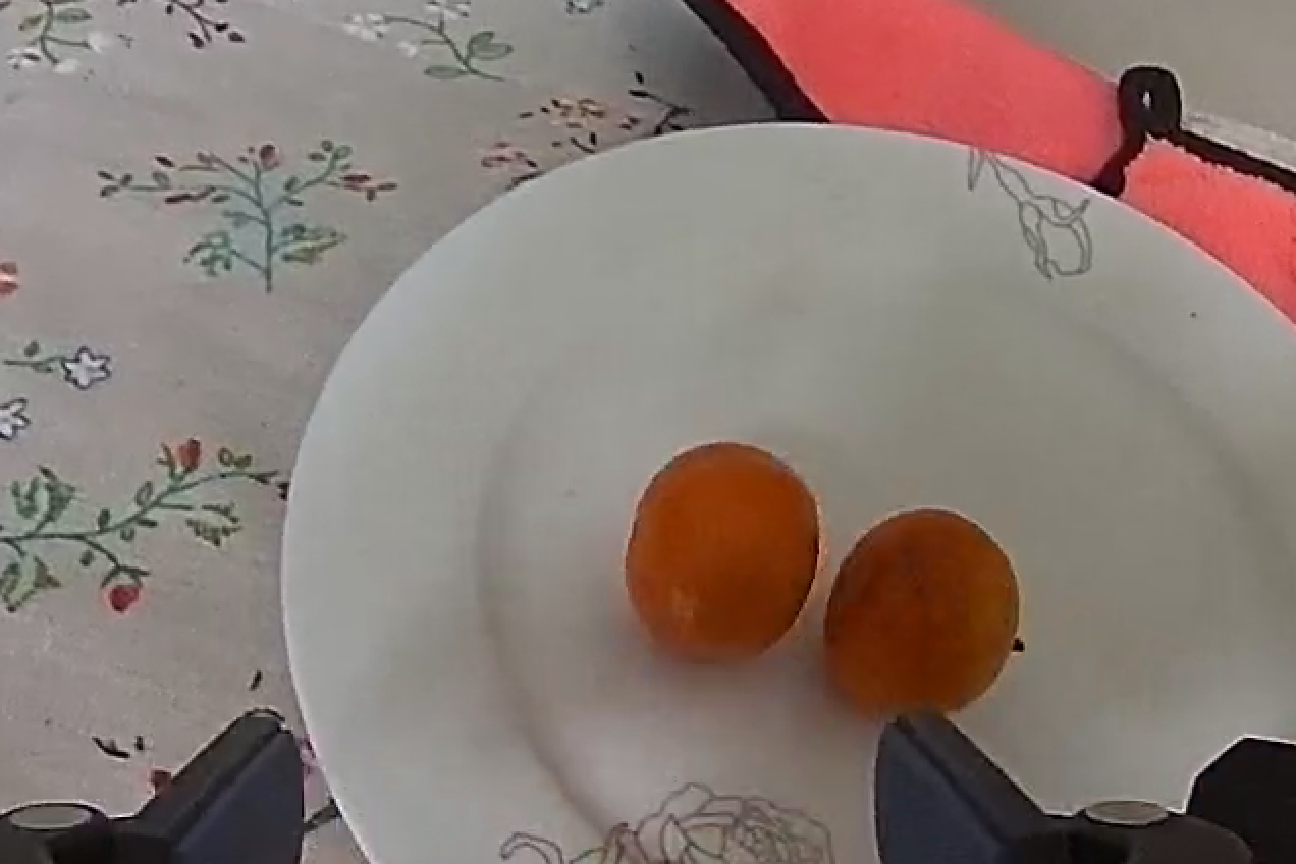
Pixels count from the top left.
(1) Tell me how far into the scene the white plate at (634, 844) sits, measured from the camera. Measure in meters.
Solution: 0.212 m
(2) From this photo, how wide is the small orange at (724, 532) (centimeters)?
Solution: 2.8 cm
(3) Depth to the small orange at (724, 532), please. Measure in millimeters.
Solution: 221 mm
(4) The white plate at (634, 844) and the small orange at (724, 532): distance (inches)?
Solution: 1.9 in
